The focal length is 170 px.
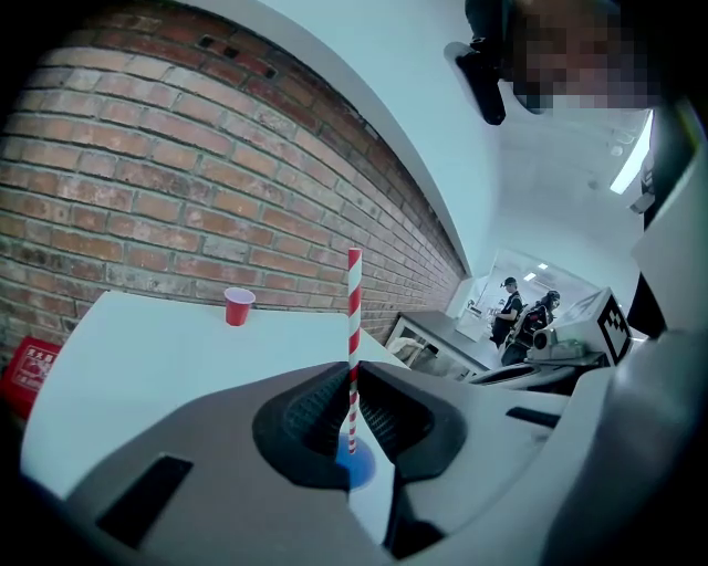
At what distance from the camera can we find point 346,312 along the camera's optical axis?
32.32 inches

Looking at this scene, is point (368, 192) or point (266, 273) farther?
point (368, 192)

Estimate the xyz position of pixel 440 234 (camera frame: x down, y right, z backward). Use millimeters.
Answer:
(-361, 692, -1212)

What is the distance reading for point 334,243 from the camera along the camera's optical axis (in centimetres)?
60.7

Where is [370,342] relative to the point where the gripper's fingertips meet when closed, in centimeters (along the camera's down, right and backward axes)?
(17.9, 5.6, -49.7)

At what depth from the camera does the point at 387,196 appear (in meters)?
0.68

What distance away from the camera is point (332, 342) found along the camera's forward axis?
513 mm

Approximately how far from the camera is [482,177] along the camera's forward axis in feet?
3.68

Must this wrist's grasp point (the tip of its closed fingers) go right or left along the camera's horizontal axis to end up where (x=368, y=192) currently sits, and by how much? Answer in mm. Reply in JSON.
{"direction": "right", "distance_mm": 54}

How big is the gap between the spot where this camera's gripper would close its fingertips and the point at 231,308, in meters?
0.38

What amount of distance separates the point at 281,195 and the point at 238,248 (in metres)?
0.19

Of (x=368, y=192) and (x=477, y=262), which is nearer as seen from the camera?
(x=368, y=192)

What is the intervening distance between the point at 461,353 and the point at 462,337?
1.391 ft

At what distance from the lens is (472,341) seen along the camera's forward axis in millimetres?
1291

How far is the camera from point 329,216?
546mm

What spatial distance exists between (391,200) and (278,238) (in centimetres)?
52.1

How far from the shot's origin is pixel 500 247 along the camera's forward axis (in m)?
2.27

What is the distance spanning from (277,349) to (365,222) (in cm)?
55.5

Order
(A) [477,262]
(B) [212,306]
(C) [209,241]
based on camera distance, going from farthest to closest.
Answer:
(A) [477,262]
(B) [212,306]
(C) [209,241]

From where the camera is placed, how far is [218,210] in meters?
0.33

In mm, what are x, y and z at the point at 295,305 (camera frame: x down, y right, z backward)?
(94, -212, -601)

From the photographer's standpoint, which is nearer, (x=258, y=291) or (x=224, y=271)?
(x=224, y=271)

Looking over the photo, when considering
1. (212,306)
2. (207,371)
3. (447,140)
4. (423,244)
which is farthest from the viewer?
(423,244)

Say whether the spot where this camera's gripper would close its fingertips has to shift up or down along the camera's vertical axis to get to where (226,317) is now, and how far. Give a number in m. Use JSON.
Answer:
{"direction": "down", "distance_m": 0.042}

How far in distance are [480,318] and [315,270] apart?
1.51 m

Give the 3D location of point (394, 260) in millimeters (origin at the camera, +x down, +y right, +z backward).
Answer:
(-114, 231, -917)

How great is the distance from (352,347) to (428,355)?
3004 mm
